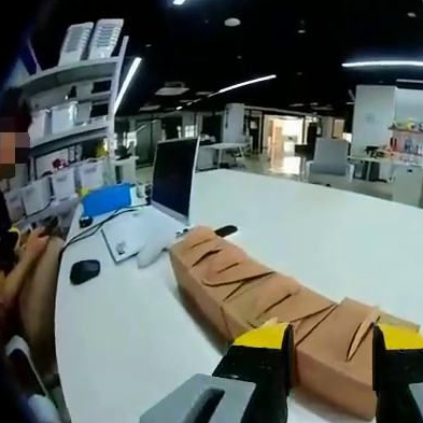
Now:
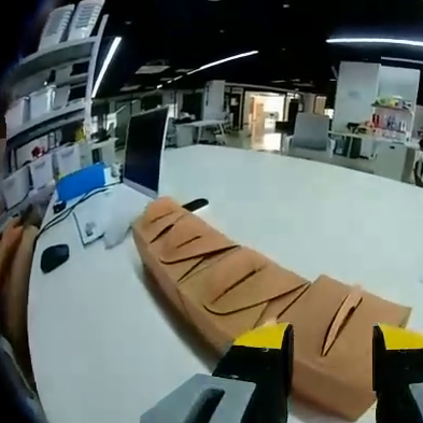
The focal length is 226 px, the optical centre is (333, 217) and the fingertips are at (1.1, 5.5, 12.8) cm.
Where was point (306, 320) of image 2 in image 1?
[333, 333]
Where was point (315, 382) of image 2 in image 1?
[338, 383]
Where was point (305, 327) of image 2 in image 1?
[332, 338]
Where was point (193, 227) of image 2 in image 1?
[231, 255]
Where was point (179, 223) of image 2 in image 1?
[218, 250]
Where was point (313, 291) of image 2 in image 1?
[339, 310]
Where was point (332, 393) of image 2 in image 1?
[351, 392]
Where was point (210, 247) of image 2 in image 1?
[249, 272]
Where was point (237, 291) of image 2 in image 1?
[275, 311]
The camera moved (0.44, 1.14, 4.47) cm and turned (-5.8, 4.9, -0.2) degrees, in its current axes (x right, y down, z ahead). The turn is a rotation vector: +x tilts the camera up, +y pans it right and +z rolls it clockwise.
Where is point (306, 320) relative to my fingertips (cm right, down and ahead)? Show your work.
In image 1: (333, 333)
Lens distortion: too large to triangulate
Depth ≈ 16.4 cm
Right of the camera ≈ -2.2 cm
Down from the camera ≈ 8.1 cm
From the fingertips = (right, down, depth) - fingertips = (-2.2, 8.1, 16.4) - (1.1, 5.5, 12.8) = (-3.3, 2.6, 3.6) cm
Between the fingers? no
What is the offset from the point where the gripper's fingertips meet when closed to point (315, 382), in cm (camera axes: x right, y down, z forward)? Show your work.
In image 1: (338, 383)
Lens distortion: too large to triangulate
Depth ≈ 13.6 cm
Right of the camera ≈ -1.3 cm
Down from the camera ≈ 12.4 cm
From the fingertips = (right, down, depth) - fingertips = (-1.3, 12.4, 13.6) - (1.1, 5.5, 12.8) = (-2.4, 6.9, 0.8) cm
Between the fingers? no
